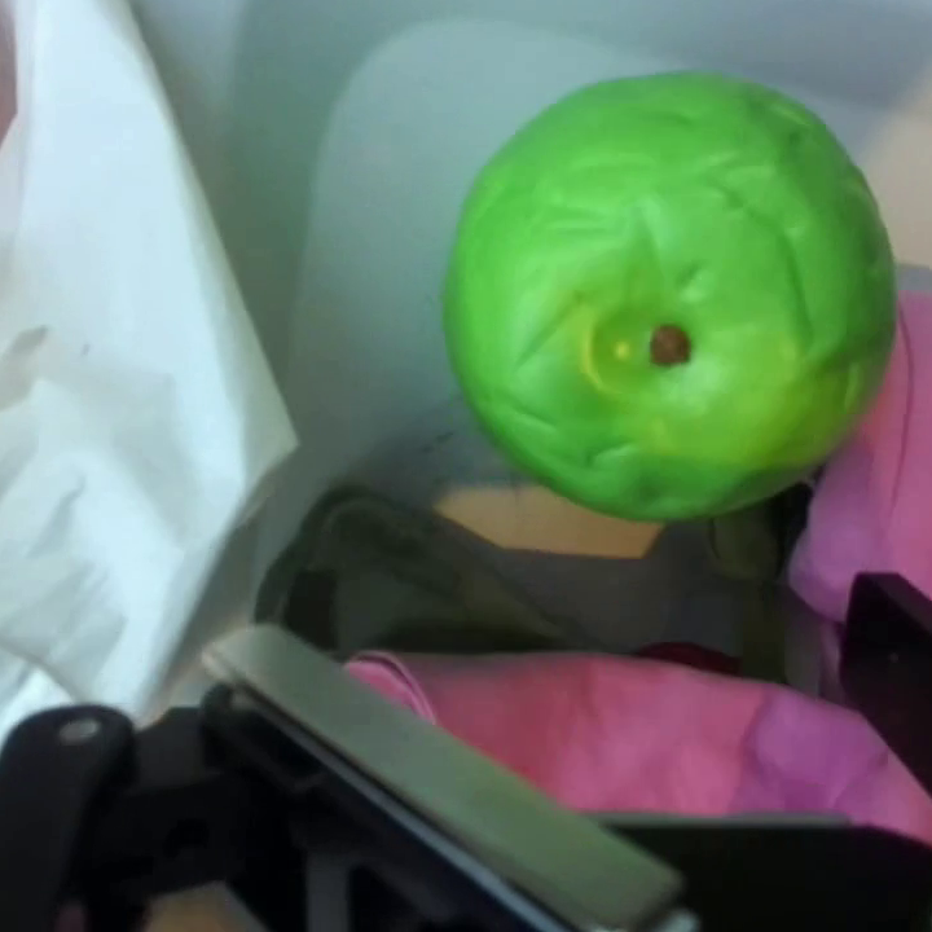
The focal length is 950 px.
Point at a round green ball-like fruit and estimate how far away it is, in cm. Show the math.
Pixel: (673, 273)
Opposite edges: (446, 325), (893, 269)
Span in the image = √((893 − 446)² + (325 − 269)²) = 450 px
True span ≈ 7.6 cm
Distance = focal length × true span / span in the image = 950 × 7.6 / 450 = 16.0 cm
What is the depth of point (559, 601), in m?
0.257
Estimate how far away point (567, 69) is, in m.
0.197
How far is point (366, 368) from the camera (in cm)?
21.6
